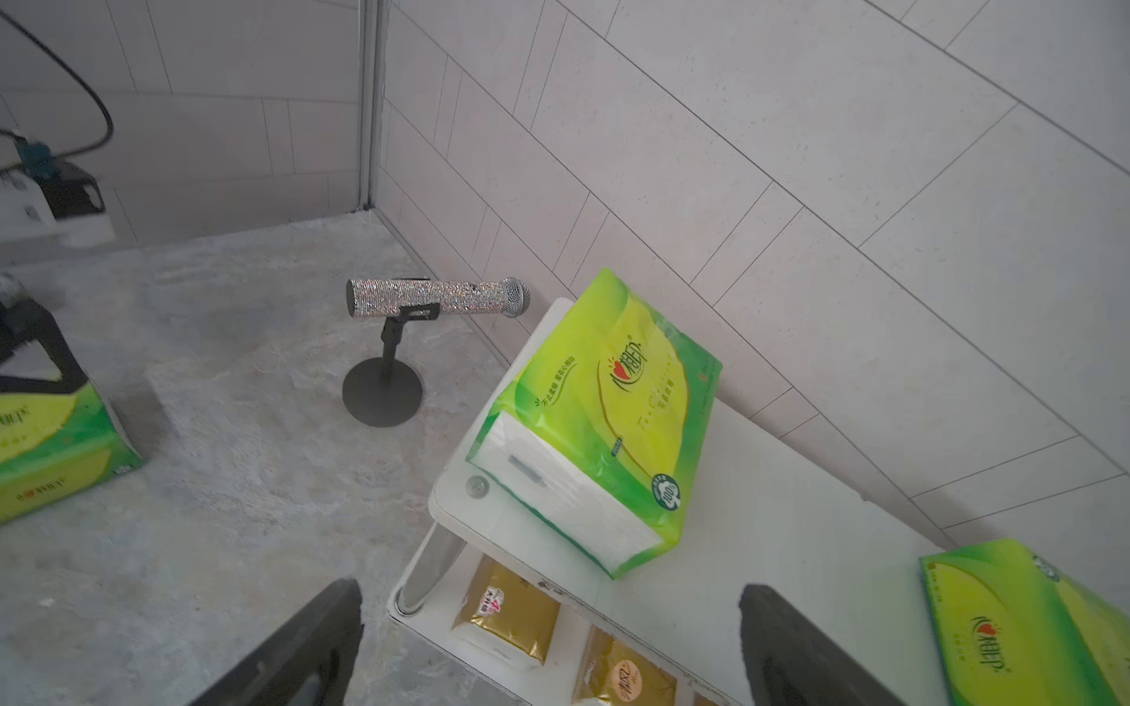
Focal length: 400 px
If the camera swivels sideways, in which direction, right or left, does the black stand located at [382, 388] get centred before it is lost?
left
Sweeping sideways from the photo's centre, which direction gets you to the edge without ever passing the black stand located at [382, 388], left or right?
right
